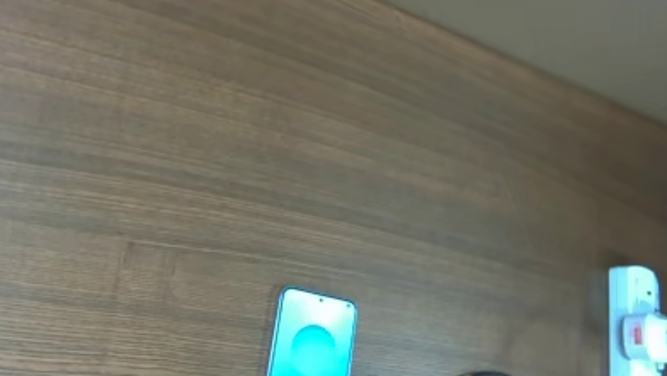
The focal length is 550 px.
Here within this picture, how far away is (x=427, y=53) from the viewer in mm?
588

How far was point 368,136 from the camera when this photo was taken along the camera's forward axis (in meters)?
0.52

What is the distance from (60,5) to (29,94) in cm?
7.6

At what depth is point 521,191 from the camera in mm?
611

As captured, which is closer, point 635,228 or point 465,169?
point 465,169

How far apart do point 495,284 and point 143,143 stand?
364 mm

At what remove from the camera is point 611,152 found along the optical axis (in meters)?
0.71

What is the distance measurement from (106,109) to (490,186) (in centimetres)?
38.3

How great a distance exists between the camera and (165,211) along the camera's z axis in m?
0.41

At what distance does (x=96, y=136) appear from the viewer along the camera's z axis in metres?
0.40

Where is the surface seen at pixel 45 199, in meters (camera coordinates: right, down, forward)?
(-0.201, 0.008, 0.368)

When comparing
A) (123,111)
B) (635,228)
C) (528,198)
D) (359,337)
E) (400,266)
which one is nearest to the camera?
(123,111)

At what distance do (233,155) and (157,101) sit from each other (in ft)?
0.24

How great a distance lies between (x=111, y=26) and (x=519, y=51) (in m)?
0.44

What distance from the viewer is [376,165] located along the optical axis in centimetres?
52.1

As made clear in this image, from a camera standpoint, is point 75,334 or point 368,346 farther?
point 368,346

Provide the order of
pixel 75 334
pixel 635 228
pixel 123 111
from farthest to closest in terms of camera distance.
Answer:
1. pixel 635 228
2. pixel 123 111
3. pixel 75 334

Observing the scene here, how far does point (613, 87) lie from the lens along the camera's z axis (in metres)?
0.71

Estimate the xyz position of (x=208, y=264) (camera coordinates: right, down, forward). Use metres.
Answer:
(-0.097, 0.059, 0.416)

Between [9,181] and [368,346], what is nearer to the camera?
[9,181]

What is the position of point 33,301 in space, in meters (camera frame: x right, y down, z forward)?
(-0.201, 0.076, 0.347)

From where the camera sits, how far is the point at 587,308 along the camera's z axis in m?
0.62

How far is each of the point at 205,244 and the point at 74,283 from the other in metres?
0.10
